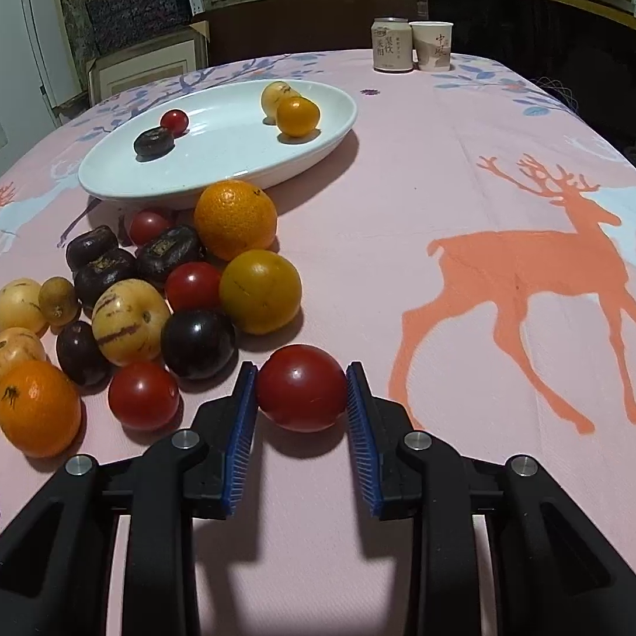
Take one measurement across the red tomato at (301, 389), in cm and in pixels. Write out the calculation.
Real span ≈ 3.0 cm
Edge pixels: (301, 344), (301, 431)
Apparent span = 431 - 344 = 87 px
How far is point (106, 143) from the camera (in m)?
0.314
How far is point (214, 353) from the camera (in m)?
0.142
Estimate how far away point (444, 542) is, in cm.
4.8
